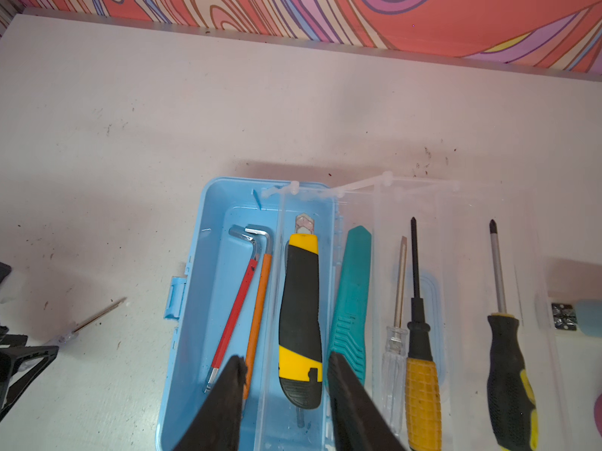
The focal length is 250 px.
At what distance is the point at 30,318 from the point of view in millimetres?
315

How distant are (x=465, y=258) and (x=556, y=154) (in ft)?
0.65

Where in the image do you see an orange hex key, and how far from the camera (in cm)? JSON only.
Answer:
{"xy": [257, 309], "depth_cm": 31.0}

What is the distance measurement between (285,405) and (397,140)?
362mm

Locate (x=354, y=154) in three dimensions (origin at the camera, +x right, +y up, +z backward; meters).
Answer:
(0.077, 0.098, -0.380)

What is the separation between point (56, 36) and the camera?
454mm

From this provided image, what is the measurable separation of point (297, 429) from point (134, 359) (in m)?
0.21

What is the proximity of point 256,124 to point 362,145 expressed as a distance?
16.7 centimetres

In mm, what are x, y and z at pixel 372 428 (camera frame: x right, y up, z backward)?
(17, -45, -62)

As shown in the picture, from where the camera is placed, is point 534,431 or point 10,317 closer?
point 534,431

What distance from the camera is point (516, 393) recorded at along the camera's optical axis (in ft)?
0.60

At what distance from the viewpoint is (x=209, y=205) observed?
296 millimetres

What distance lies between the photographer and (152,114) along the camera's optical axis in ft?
1.32

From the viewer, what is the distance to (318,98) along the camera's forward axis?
1.337 ft

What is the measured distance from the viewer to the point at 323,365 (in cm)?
22.8

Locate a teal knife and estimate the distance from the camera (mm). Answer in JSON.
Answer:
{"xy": [351, 288], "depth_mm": 242}

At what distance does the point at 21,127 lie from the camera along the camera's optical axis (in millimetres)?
398

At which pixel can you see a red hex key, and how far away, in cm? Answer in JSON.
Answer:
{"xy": [234, 312], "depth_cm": 30.9}

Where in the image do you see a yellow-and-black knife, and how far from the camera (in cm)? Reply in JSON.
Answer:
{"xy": [300, 292], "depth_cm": 23.7}

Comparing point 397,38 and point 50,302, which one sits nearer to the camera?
point 50,302

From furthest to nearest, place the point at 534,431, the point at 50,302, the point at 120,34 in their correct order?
the point at 120,34 → the point at 50,302 → the point at 534,431
